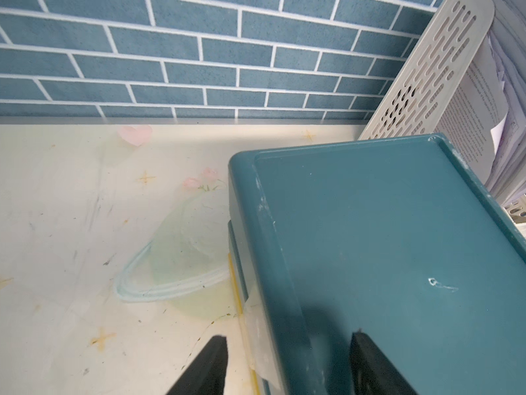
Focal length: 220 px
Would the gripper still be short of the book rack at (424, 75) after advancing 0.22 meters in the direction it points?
Yes.

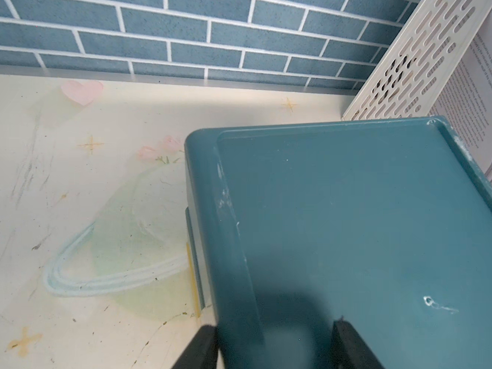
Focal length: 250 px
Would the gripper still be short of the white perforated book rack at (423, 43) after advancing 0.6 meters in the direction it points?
No.

